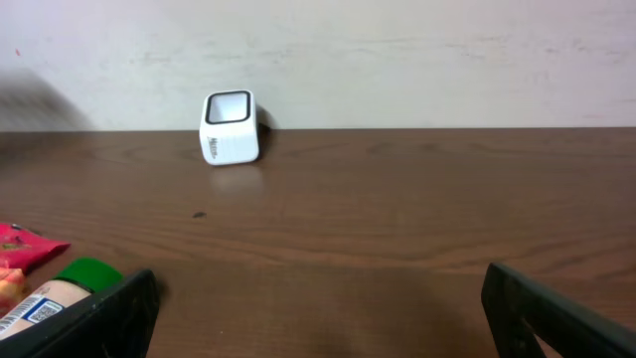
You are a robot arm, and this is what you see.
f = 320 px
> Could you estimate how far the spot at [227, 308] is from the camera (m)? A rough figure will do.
0.29 meters
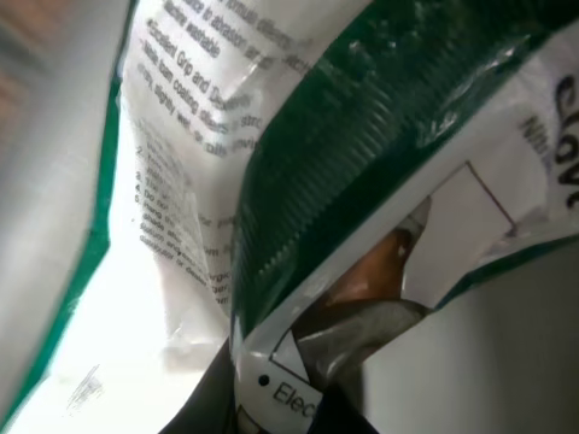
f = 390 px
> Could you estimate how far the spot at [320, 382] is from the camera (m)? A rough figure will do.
0.07 meters
